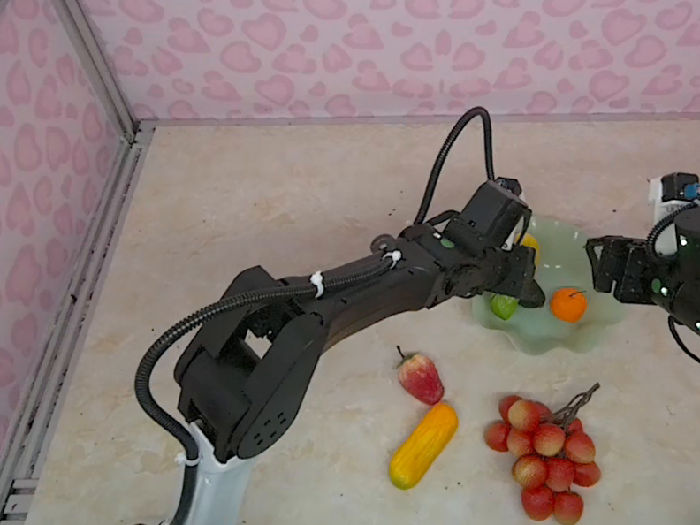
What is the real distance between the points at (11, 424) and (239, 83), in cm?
63.8
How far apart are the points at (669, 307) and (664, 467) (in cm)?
29.7
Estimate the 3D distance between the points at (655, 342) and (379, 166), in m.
0.535
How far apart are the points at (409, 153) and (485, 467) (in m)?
0.552
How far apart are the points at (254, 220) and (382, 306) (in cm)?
54.1
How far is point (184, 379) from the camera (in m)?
0.539
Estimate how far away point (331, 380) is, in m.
0.918
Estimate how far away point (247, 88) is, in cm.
120.9
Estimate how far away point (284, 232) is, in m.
1.086
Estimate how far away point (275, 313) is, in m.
0.552
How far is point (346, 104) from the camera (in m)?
1.251
